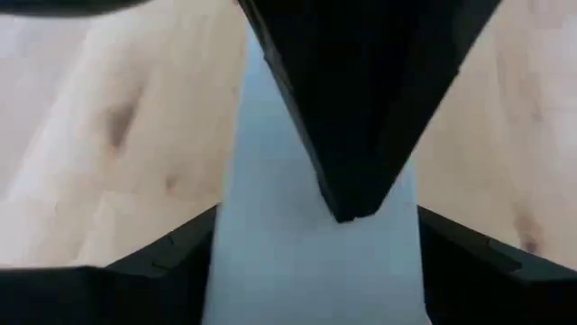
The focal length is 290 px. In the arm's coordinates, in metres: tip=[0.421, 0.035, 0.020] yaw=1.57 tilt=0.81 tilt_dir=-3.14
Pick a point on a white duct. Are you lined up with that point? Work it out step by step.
White duct: at (306, 271)
Spot straight below the gripper: (317, 215)
Gap right in the image ≈ -0.006 m
Gap up in the image ≈ -0.023 m
Image right, in the arm's axes = (cos(yaw), sin(yaw)) = (cos(1.57), sin(1.57)) = (0.001, 1.000)
Image up, in the arm's axes = (-sin(yaw), cos(yaw)) = (-1.000, 0.001)
Move = gap right × image right + gap up × image up = -0.006 × (0.001, 1.000) + (-0.023) × (-1.000, 0.001) = (0.023, -0.006) m
Goal = tip + move = (0.421, 0.035) + (0.023, -0.006) = (0.444, 0.029) m
Distance to move = √(0.023² + (-0.006)²) = 0.024 m
Lined up (within 0.02 m)? 0.024 ≥ 0.02, so no
